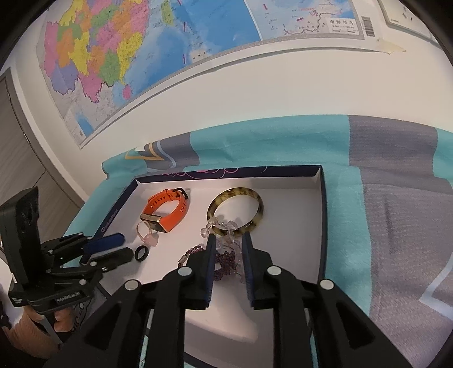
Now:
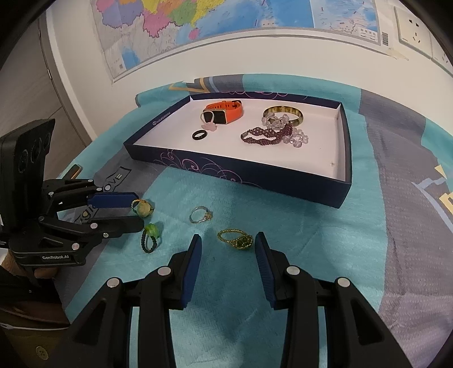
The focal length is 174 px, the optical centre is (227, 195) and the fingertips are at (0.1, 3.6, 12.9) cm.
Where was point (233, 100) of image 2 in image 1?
[174, 187]
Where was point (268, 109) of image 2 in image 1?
[216, 200]
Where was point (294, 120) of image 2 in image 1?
[246, 225]
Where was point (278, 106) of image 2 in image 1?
[230, 190]
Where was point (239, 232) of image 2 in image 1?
out of view
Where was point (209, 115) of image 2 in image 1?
[144, 227]
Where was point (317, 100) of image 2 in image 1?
[283, 168]
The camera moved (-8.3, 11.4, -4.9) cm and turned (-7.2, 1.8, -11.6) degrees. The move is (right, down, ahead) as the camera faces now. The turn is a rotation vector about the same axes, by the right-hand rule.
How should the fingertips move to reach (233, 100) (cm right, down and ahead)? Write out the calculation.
In image 1: (174, 187)
Lens distortion: noticeable, but triangulation still works here
Without the rotation = (174, 187) rotated by (7.2, -1.8, 11.6) degrees = (172, 153)
Disparity in x = 172 - 233 = -61 px
Pixels from centre = 172 - 227 = -55 px
Depth = (focal length * move right - pixels from centre * move ahead) / disparity = (174 * (-8.3) - (-55) * (-4.9)) / (-61) = (-1444.2 - 269.5) / (-61) = -1713.7 / (-61) = 28.1 cm
Right of the camera ≈ 1.0 cm
Down from the camera ≈ -17.3 cm
Offset = (right, down, depth) - fingertips = (1.0, -17.3, 28.1) - (0.1, 3.6, 12.9) = (0.9, -20.9, 15.2) cm
Would the fingertips close on that exact spot? no
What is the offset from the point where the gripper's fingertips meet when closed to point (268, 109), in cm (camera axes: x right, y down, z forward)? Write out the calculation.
In image 1: (216, 200)
Lens distortion: too large to triangulate
Estimated depth ≈ 24.6 cm
Right of the camera ≈ 6.6 cm
Down from the camera ≈ -13.7 cm
Offset = (right, down, depth) - fingertips = (6.6, -13.7, 24.6) - (0.1, 3.6, 12.9) = (6.5, -17.3, 11.7) cm
Would the fingertips close on that exact spot? no
